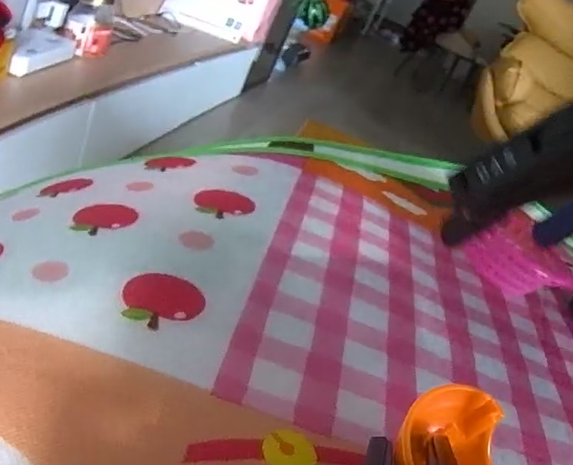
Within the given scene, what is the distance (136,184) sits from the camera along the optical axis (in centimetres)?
28.2

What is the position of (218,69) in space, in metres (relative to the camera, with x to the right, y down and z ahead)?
(-0.237, -0.535, 1.803)

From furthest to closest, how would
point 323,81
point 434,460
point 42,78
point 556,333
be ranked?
1. point 323,81
2. point 42,78
3. point 556,333
4. point 434,460

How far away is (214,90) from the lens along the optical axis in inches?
73.95

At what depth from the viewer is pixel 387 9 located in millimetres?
5020

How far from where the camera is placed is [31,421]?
13.9cm

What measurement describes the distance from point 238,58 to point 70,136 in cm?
96.6

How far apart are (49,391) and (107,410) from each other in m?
0.019

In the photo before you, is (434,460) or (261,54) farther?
(261,54)

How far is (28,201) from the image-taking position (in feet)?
0.861

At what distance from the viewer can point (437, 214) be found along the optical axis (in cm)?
37.4

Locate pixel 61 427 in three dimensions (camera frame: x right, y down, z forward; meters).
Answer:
(-0.064, 0.050, 0.141)

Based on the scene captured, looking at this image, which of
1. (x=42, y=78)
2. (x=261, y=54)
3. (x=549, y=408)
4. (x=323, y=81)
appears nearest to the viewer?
(x=549, y=408)

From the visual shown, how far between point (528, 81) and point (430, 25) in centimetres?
225.5

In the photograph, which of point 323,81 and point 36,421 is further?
point 323,81

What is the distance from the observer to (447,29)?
12.311 feet

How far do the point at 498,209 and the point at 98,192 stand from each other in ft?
0.628

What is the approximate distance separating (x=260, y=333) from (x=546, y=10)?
239.1cm

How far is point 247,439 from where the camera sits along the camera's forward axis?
0.157 m

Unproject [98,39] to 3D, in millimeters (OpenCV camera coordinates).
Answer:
(-448, -450, 1216)

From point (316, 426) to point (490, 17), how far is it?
485.4 centimetres

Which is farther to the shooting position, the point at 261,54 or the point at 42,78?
the point at 261,54

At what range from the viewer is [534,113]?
5.863 ft
